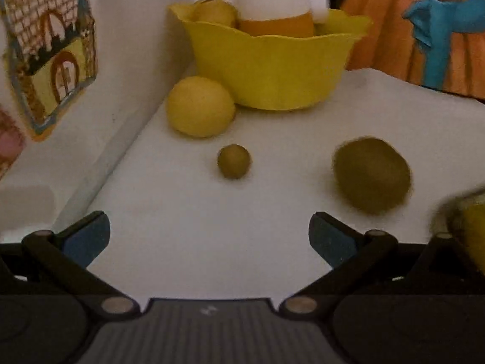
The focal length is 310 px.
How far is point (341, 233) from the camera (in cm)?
10.7
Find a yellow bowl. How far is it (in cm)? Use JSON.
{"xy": [270, 70], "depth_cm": 27.0}
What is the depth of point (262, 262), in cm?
18.1
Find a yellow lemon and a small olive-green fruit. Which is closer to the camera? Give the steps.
Yellow lemon: pixel (200, 106), depth ~ 26.7 cm
Small olive-green fruit: pixel (234, 161), depth ~ 23.7 cm
Compare the depths: 23.7 < 26.7
Closer to the camera: small olive-green fruit
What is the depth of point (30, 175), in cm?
14.4
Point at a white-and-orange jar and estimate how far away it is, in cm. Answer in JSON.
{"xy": [274, 2], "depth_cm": 27.0}
